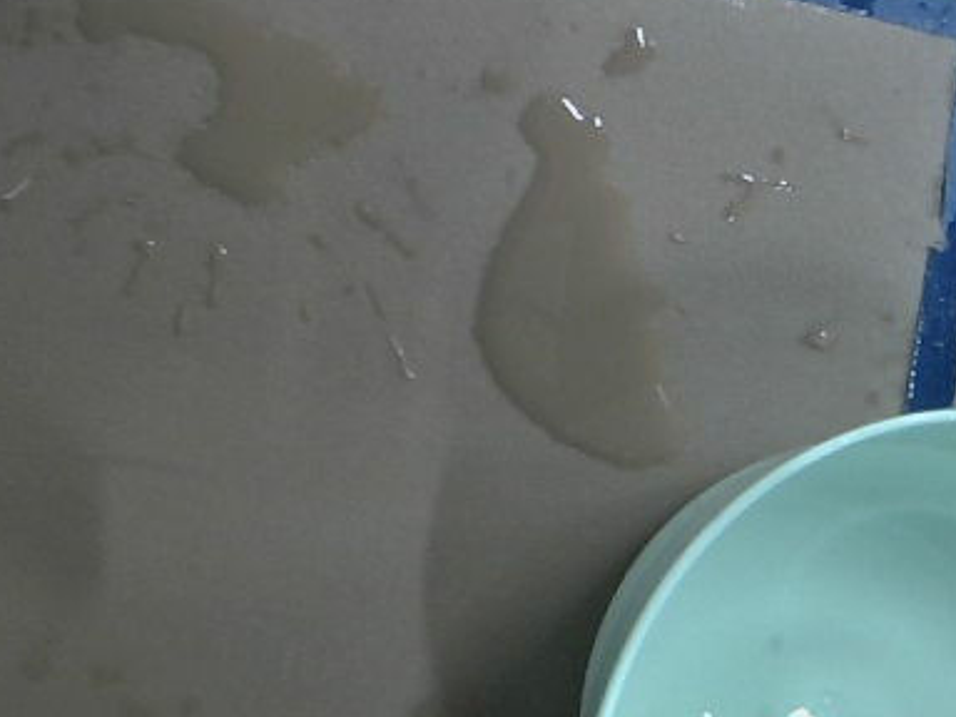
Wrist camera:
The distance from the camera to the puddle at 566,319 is 8 inches.
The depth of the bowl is 8 inches.
